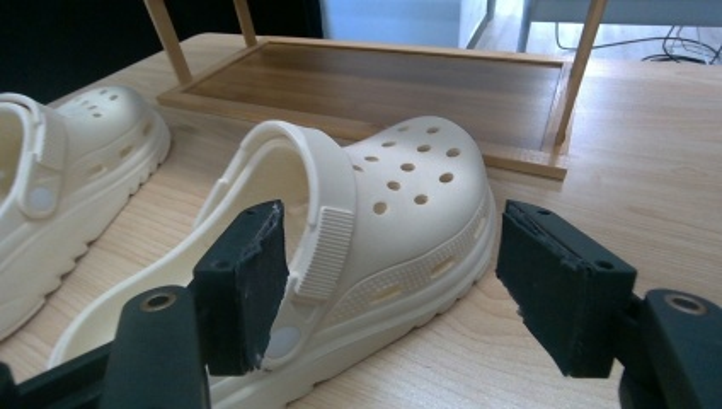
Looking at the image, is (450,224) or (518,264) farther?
(450,224)

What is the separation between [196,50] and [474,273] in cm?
60.0

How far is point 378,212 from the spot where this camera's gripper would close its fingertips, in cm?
6.7

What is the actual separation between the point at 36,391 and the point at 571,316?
9.1cm

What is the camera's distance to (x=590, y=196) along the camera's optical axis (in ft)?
0.885

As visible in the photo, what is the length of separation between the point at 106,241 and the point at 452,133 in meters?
0.274

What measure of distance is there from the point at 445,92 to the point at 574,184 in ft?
0.576

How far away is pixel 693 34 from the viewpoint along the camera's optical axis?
70.77 inches

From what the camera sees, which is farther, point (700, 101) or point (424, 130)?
point (700, 101)

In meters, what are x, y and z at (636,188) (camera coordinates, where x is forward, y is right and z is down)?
(0.271, 0.204, -0.012)

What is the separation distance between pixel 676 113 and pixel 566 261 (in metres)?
0.375

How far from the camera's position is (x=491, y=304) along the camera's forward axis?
0.214m

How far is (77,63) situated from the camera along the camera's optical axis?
98.5 centimetres

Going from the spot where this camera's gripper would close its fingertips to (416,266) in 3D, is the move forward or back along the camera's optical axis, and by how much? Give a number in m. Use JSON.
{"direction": "forward", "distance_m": 0.070}

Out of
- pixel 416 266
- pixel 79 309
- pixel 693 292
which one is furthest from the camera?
pixel 79 309

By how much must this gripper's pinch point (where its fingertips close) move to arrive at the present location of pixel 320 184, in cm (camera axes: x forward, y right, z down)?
(3.2, -2.4, -1.4)

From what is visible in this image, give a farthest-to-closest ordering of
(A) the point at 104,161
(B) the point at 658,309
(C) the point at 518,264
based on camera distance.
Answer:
(A) the point at 104,161 → (C) the point at 518,264 → (B) the point at 658,309

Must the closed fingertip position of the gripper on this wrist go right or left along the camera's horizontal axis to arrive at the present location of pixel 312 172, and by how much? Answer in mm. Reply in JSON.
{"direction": "left", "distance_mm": 28}

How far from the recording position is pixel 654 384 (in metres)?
0.060

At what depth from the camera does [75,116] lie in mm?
295

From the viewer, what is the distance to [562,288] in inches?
2.86

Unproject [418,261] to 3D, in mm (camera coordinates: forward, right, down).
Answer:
(182, 28, 28)

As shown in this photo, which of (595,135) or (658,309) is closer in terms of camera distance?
(658,309)

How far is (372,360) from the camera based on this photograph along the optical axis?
0.649 ft

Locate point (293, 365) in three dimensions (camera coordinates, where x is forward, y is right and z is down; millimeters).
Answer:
(169, -30, 74)

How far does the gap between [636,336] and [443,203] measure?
13.1 cm

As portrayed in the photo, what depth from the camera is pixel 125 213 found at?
31.3cm
